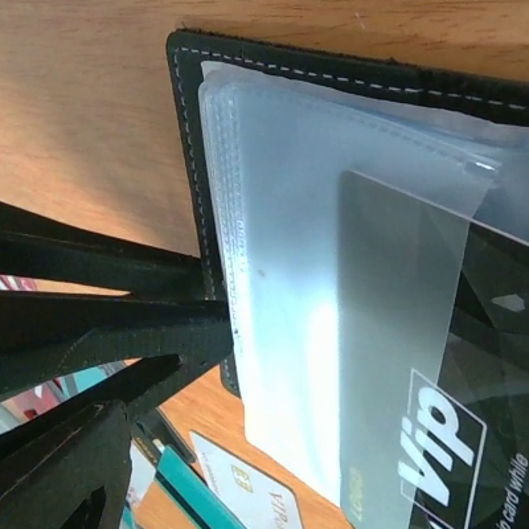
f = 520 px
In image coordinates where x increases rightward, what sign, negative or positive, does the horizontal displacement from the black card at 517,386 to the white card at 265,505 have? negative
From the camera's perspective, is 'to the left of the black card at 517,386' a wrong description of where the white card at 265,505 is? no
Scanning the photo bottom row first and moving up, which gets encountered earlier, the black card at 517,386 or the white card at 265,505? the white card
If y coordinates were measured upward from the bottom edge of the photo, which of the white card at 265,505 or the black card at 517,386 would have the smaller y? the white card
